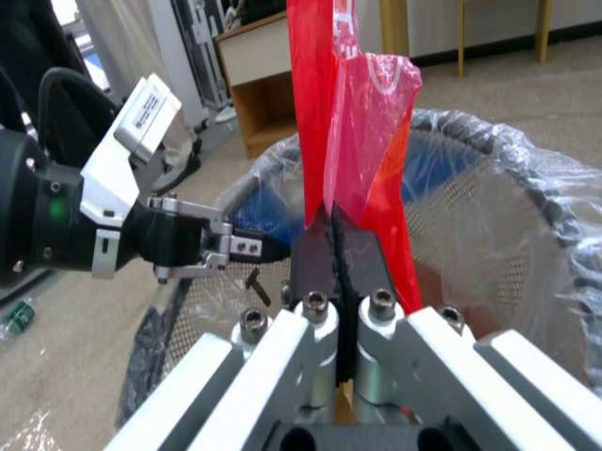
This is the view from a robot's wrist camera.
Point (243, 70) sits 124.7 cm from the camera.
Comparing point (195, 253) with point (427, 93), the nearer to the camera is point (195, 253).
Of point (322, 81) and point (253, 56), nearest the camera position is point (322, 81).
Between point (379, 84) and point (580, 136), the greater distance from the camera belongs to point (580, 136).
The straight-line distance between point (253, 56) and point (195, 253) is 112.1 cm.
